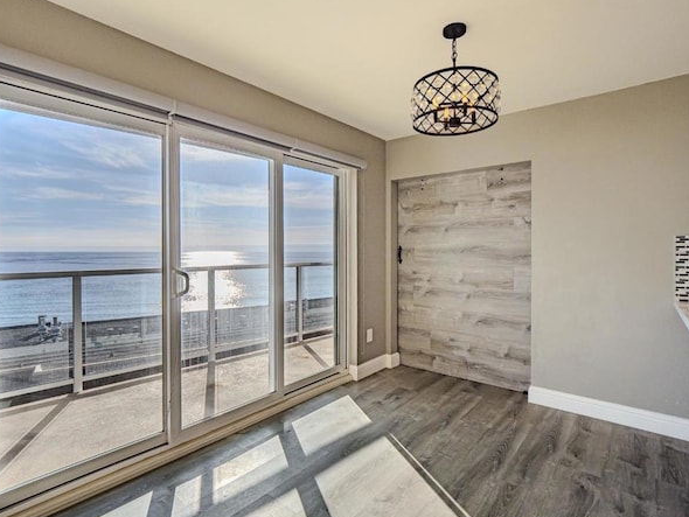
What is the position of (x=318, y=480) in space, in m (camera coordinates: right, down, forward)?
(-0.14, 1.20, 2.06)

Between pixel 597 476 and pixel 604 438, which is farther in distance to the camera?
pixel 604 438

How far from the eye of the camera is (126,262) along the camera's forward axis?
214 cm

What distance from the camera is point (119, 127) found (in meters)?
2.10

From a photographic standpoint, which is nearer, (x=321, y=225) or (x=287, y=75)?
(x=287, y=75)

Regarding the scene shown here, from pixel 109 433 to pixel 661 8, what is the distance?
11.8 feet

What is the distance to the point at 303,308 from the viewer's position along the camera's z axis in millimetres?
3332

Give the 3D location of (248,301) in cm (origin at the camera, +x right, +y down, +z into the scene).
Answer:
(-72, 32, 281)

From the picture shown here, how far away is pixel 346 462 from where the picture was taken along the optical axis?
223 cm

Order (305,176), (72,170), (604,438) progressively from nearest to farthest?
(72,170), (604,438), (305,176)

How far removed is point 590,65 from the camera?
241cm

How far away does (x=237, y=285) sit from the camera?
272 cm

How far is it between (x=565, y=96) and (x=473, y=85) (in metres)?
1.51

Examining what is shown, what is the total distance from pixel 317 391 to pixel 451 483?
1.45 metres

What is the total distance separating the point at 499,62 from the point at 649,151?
4.15 feet

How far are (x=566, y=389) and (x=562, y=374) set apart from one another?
0.38ft

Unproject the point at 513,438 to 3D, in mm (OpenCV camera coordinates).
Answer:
(1119, 1194, 2541)

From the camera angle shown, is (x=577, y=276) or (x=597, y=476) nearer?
(x=597, y=476)

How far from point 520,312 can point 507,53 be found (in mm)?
2089

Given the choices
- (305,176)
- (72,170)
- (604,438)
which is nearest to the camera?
(72,170)

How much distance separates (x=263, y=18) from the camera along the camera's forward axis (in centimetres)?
193

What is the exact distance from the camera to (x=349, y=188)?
12.0 ft

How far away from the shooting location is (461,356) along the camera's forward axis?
3693 millimetres
